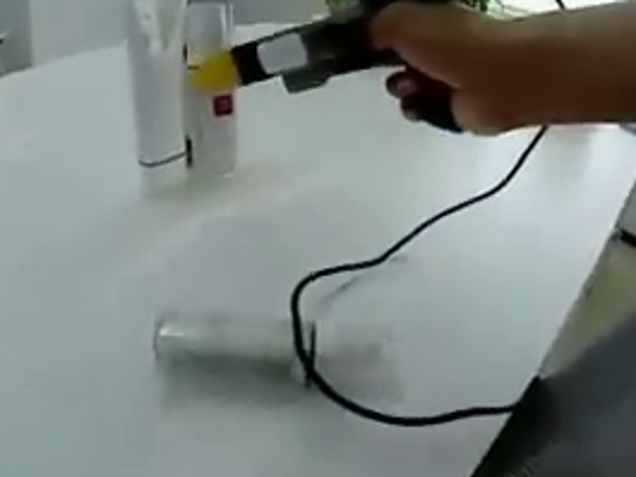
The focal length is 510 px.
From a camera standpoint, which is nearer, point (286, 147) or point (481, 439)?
point (481, 439)

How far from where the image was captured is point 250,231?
393 millimetres

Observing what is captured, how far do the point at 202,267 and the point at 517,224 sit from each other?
0.956 feet

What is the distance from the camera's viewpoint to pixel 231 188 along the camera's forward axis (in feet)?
1.500

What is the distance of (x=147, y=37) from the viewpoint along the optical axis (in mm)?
365

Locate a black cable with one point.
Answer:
(375, 262)

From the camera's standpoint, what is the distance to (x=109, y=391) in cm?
24.3

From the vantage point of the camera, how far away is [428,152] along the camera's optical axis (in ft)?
1.941

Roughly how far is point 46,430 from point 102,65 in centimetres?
92.2

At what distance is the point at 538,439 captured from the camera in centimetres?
23.2

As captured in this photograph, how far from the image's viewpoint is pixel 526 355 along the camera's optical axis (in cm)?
29.7

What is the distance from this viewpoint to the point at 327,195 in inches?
18.16

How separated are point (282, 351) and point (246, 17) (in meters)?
3.254

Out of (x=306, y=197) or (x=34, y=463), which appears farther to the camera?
(x=306, y=197)

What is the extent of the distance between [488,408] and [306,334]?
107 mm

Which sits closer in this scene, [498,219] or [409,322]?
[409,322]

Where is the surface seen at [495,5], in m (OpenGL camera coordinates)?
(0.431, 0.607, -1.133)

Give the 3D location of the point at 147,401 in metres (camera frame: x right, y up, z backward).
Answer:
(-0.089, -0.081, -0.241)
